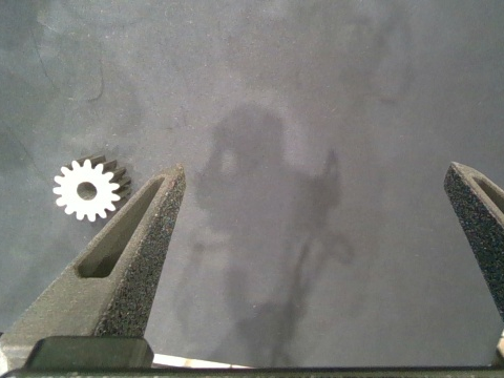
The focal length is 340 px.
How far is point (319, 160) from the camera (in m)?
0.317
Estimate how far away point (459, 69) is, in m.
0.314
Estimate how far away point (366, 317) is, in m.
0.360
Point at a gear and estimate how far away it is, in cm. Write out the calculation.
Location: (93, 183)
Opposite edges: (68, 213), (111, 160)
Size in pixels = √((111 - 68)² + (213 - 160)²) = 68 px
Physical size ≈ 5.4 cm
Depth = focal length · physical size / size in pixels = 340 · 5.4 / 68 = 27.0 cm
